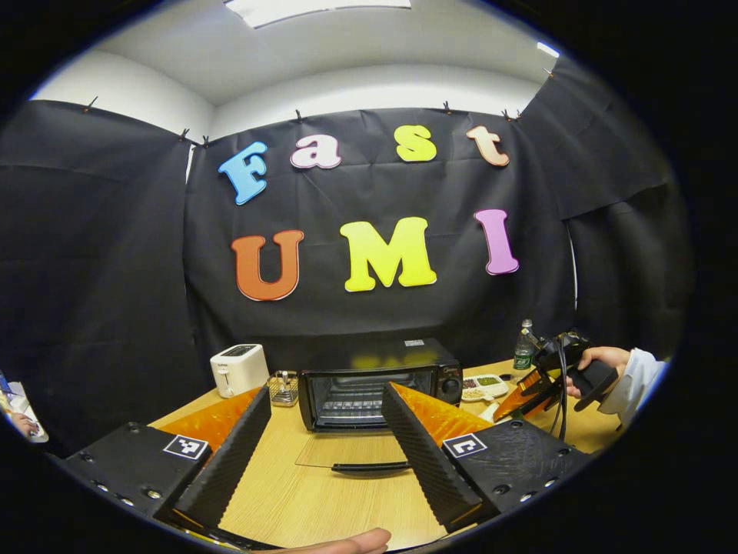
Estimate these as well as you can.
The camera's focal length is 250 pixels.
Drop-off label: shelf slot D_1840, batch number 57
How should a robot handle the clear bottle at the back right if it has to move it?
It should grip the bottle gently around its body and keep it upright so it doesn't tip or get crushed.
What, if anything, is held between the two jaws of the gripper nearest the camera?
Nothing is held between the jaws.
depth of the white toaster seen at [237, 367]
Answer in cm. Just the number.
57.7
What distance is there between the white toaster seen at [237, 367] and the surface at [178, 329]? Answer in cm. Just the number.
42.7
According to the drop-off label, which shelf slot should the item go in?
The item should go in shelf slot D_1840.
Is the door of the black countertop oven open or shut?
The oven door is open.
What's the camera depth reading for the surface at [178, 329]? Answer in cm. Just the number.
74.4
